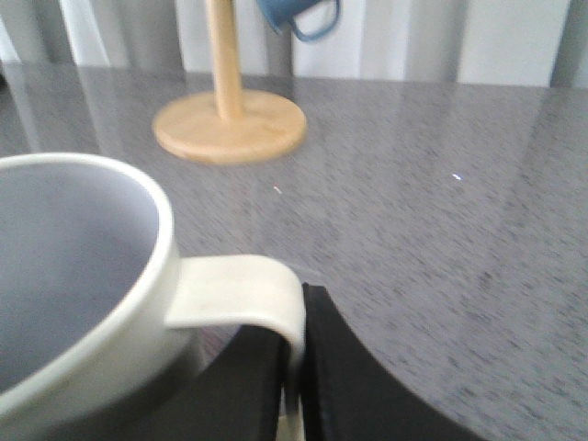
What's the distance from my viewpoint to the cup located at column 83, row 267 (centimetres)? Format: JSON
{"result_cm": 15}
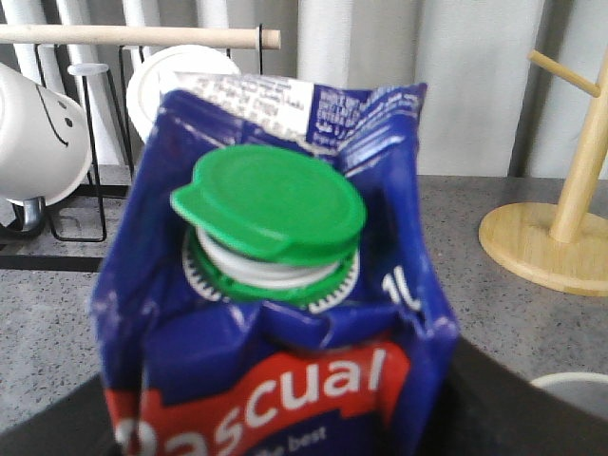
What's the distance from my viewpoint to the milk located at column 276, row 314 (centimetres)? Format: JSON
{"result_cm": 7}
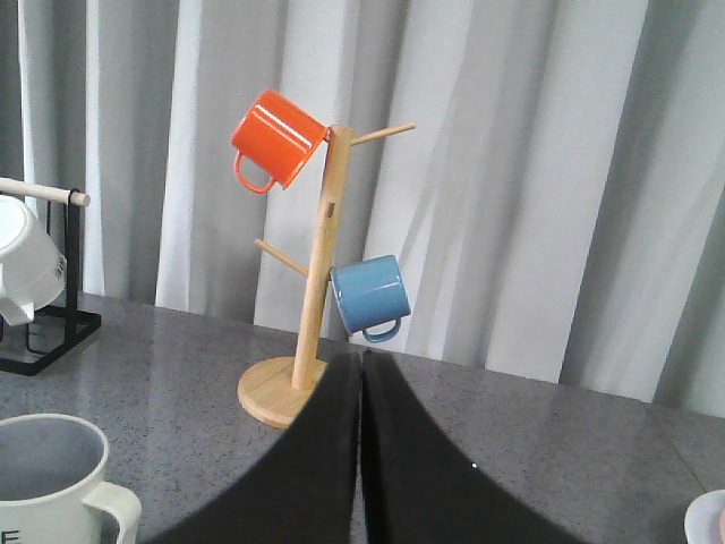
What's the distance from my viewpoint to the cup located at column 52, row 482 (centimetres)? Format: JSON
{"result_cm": 36}
